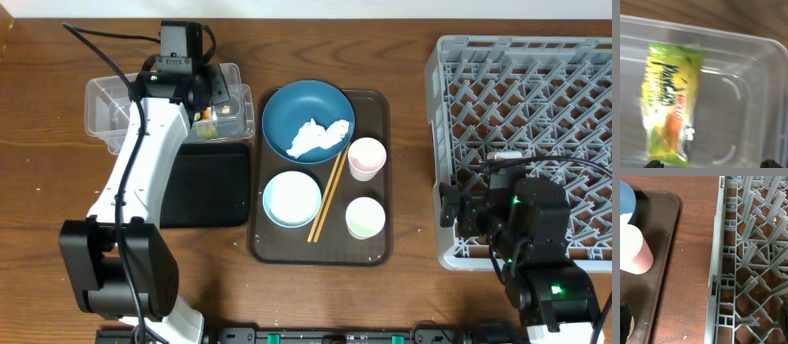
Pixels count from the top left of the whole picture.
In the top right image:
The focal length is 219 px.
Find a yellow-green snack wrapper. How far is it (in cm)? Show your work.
Position in the image: (670, 104)
Edges: (640, 101), (693, 108)
Span in pixels = sqrt((693 - 640)^2 + (108 - 101)^2) = 53 px
True span ≈ 5.1 cm
Depth = focal length * true span / span in pixels = 219 * 5.1 / 53 = 21.1 cm
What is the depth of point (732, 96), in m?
0.267
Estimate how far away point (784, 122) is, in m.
0.168
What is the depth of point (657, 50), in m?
0.188
